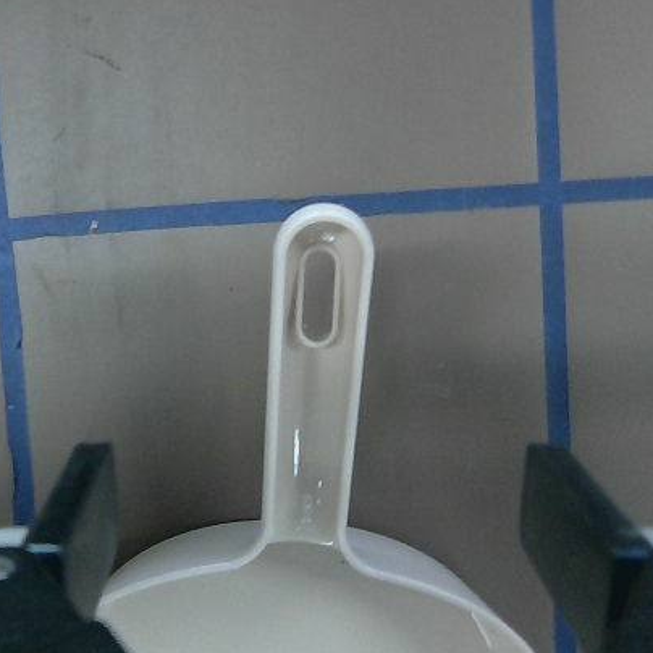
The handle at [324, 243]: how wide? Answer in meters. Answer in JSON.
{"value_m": 0.040}

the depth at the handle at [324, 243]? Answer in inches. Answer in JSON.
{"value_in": 12.7}

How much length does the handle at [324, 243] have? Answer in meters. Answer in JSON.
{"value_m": 0.146}

